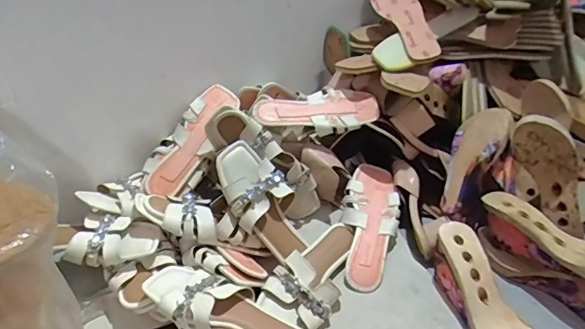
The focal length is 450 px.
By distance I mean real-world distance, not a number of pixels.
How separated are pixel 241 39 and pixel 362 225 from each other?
0.432 m

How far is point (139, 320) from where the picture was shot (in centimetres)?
64.0

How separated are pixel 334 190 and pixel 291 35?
0.364 m

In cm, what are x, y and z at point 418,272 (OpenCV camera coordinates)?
(20.2, 17.4, 71.8)

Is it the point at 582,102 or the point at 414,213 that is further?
the point at 582,102

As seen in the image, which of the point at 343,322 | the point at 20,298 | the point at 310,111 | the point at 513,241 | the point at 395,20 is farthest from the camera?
the point at 395,20

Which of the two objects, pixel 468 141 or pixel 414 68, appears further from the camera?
pixel 414 68

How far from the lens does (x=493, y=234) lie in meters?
0.728

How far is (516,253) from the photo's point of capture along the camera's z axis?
2.324ft

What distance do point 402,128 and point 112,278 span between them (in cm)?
52.7

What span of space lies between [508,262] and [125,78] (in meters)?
0.695

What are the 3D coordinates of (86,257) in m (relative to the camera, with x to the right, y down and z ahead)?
(-0.291, 0.131, 0.632)

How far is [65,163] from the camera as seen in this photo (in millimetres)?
705

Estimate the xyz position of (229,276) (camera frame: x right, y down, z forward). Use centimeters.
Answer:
(-8.9, 15.9, 63.6)

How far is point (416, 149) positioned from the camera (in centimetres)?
81.1

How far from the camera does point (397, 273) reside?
0.715m

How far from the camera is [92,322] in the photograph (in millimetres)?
634

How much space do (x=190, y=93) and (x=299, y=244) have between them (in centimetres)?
32.8

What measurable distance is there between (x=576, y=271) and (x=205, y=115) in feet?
2.016

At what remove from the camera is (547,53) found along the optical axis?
35.89 inches

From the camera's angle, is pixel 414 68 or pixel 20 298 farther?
pixel 414 68

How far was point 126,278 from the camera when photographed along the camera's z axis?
2.106 feet

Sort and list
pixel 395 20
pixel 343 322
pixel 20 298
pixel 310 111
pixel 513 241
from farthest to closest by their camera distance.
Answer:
pixel 395 20 > pixel 310 111 > pixel 513 241 > pixel 343 322 > pixel 20 298
